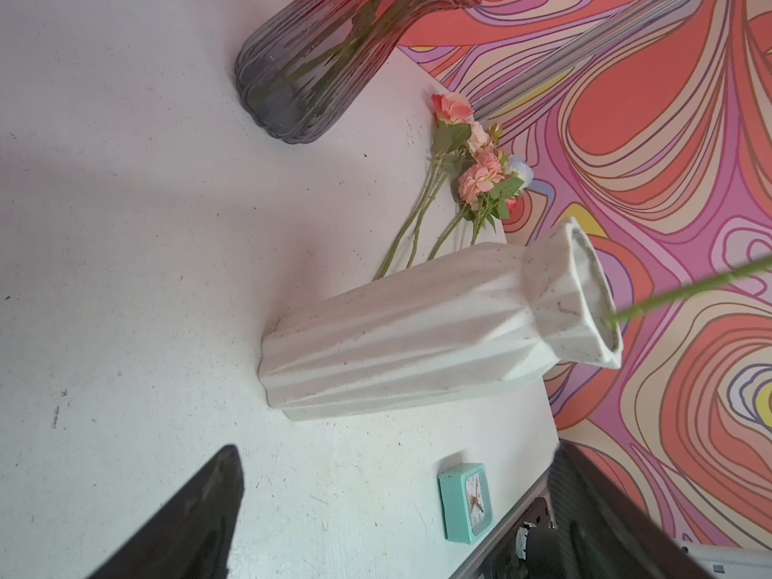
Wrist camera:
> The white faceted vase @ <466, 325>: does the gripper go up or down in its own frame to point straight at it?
down
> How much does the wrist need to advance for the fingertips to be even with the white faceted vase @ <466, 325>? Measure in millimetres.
92 millimetres
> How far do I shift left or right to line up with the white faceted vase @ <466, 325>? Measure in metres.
right by 0.037 metres
